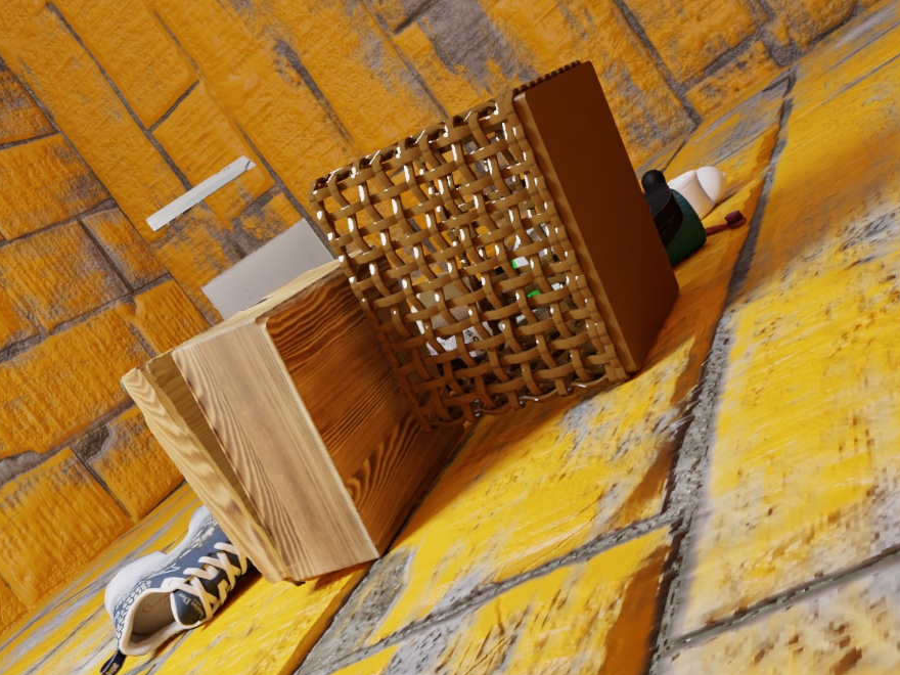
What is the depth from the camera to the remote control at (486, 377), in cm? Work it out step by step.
Edge pixels: (437, 367), (519, 368)
Actual size across the view ≈ 9.3 cm
Apparent size = √((519 - 437)² + (368 - 367)²) = 82 px
Focal length ≈ 940 px
Depth = focal length × actual size / apparent size = 940 × 9.3 / 82 = 106.6 cm
